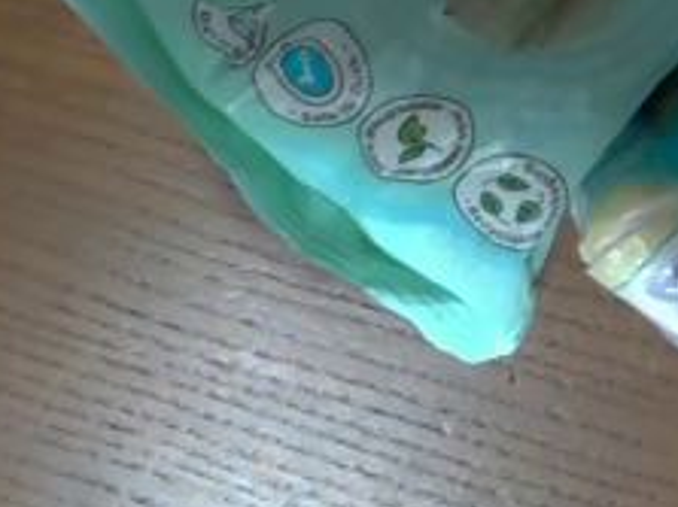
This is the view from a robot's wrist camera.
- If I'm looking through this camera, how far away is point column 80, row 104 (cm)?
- 15.6 cm.
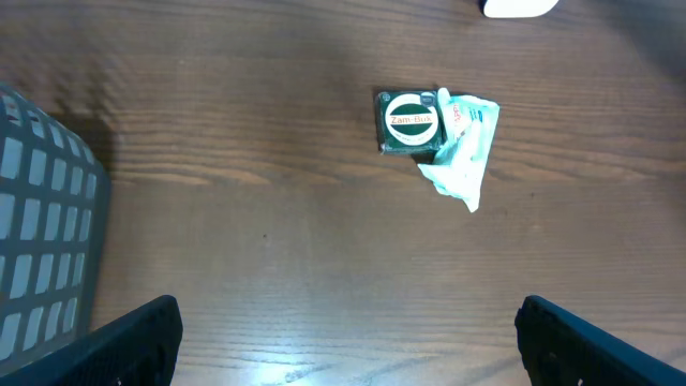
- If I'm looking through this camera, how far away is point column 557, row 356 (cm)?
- 7.8 cm.
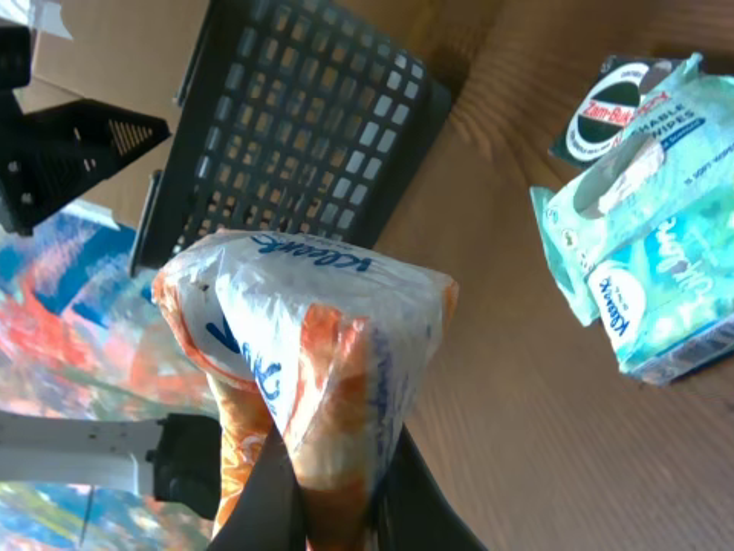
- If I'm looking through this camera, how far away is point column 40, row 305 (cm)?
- 105.3 cm.
